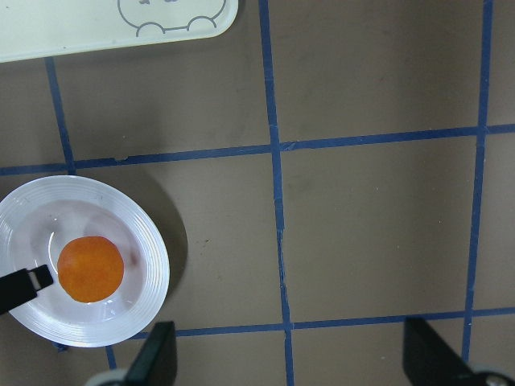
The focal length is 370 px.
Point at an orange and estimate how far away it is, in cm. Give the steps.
Pixel: (90, 264)
Edge pixels: (90, 236), (90, 301)
Apparent span = 301 − 236 = 65 px
True span ≈ 7.5 cm
Distance from the camera = focal length × true span ÷ apparent span = 370 × 7.5 ÷ 65 = 42.7 cm
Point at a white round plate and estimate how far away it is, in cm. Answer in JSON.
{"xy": [52, 211], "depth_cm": 44.0}
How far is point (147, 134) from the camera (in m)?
0.435
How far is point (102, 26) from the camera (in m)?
0.404
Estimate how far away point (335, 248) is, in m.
0.468
